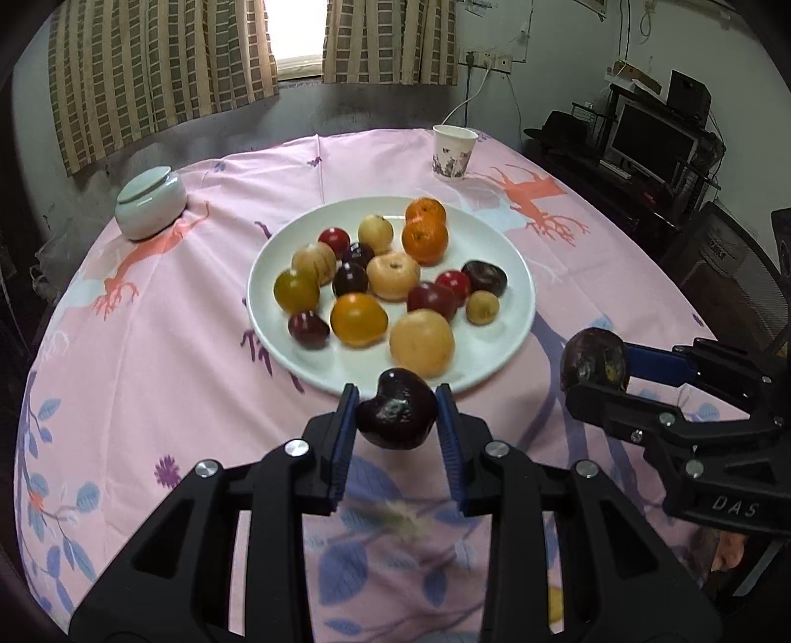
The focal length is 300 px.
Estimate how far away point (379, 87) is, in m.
0.891
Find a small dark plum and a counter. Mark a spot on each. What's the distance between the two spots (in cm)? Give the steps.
Small dark plum: pixel (397, 414), depth ≈ 10.8 cm
Counter: pixel (149, 346), depth ≈ 22.7 cm
Offset across the image ≈ 24.5 cm
Depth offset = 22.7 - 10.8 = 11.9 cm
Distance = √(offset across the image² + depth offset²) = √(24.5² + 11.9²) = 27.2 cm
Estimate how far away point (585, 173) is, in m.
0.907
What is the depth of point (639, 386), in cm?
21.3
